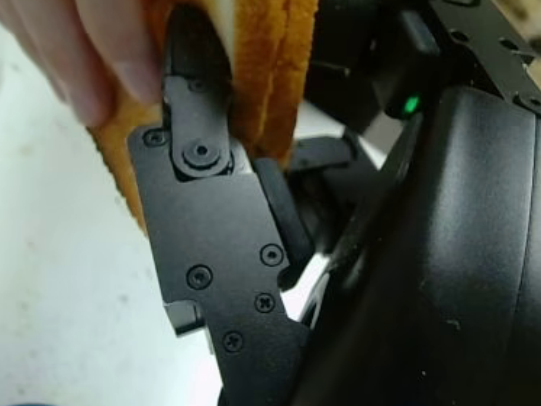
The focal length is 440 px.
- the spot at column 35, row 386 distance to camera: 9 in
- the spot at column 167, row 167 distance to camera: 3 in
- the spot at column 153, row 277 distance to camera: 11 in
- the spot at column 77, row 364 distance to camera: 9 in
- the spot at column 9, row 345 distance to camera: 9 in
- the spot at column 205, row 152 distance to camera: 3 in
